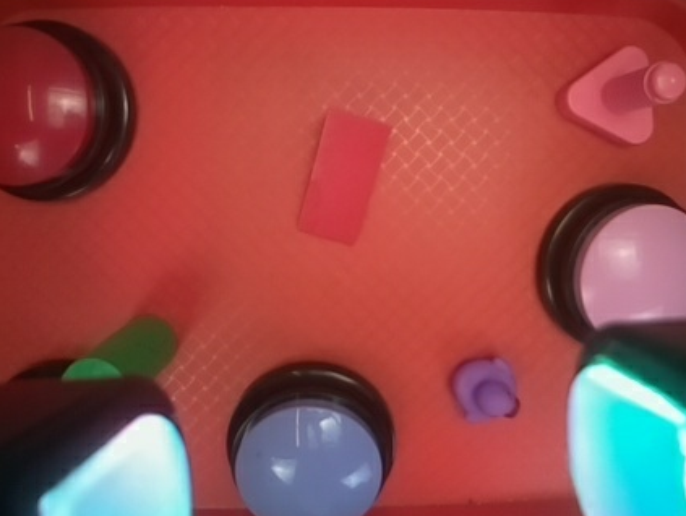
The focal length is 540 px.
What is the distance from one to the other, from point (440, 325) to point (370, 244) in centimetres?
5.6

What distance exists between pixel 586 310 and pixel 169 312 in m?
0.203

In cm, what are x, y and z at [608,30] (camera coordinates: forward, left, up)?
(24.9, -13.3, 11.4)

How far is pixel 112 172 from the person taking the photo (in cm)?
26.3

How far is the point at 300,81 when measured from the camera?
0.258 m

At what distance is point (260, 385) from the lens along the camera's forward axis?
0.876ft

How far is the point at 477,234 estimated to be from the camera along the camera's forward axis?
269 mm

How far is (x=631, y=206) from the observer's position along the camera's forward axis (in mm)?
235

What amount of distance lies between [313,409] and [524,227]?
0.448 feet

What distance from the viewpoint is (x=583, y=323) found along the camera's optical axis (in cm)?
25.3

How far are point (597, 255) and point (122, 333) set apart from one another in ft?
0.747

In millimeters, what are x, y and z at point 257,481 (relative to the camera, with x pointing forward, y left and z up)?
(251, 39, -101)

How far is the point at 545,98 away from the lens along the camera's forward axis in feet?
0.845

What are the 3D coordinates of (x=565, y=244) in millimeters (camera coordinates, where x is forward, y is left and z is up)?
(252, -107, 6)

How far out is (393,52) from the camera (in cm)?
25.5

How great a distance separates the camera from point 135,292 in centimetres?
27.6

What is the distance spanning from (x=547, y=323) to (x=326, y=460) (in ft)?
0.428

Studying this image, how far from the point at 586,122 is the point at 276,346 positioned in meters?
0.192
